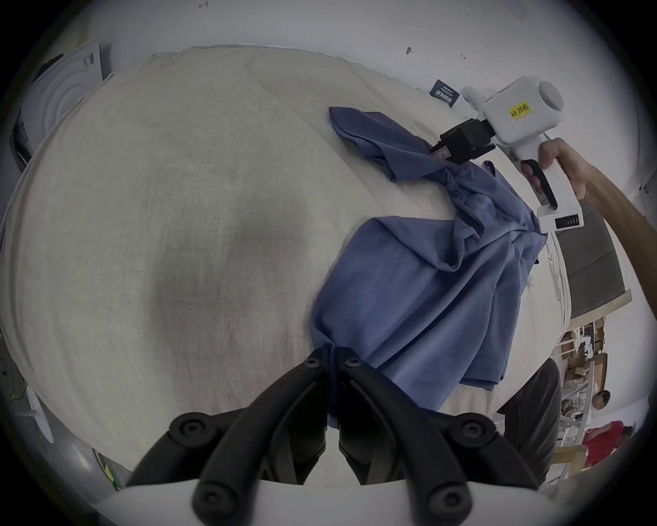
Say the depth of the spot at pixel (221, 111). [centimeters]

The depth of the spot at pixel (221, 111) is 15.0 centimeters.

Compared with the spot at pixel (412, 360), is the spot at pixel (403, 192) closer to the camera? (yes/no)

No.

Find out if the spot at pixel (393, 134) is farther than 10 centimeters from the camera
(yes/no)

Yes.

